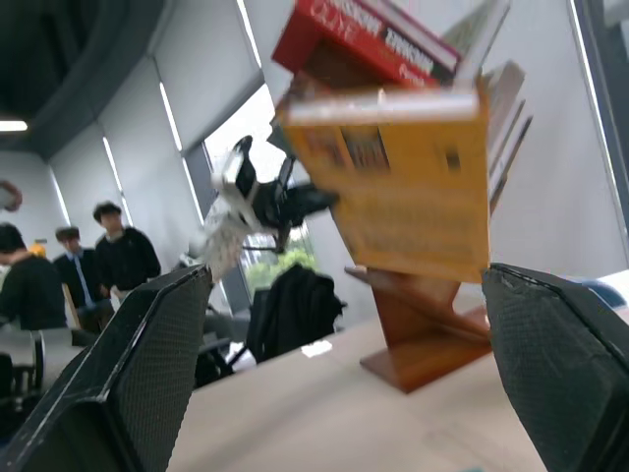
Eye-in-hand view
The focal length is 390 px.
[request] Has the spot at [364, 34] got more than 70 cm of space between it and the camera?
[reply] No
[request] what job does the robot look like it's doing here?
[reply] it seems to be handling books at a small stand on a table.
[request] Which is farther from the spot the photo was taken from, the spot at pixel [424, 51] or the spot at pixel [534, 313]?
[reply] spot at pixel [424, 51]
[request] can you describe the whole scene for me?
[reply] a tilted, slightly blurry view shows two dark gripper fingers in front of a pale table, with a reddish-brown wooden stand holding several books, including a yellow-orange one in front. another robot arm with a black and white gripper reaches in from the left. a few people in dark clothes are in the background, near tall pale wall panels and a window.
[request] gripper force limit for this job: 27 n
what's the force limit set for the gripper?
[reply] 27 n
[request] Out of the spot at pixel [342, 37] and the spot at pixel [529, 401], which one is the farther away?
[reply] spot at pixel [342, 37]
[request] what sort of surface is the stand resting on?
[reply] a pale, smooth tabletop
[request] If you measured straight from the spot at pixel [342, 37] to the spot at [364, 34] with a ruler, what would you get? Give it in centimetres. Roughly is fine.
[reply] 3
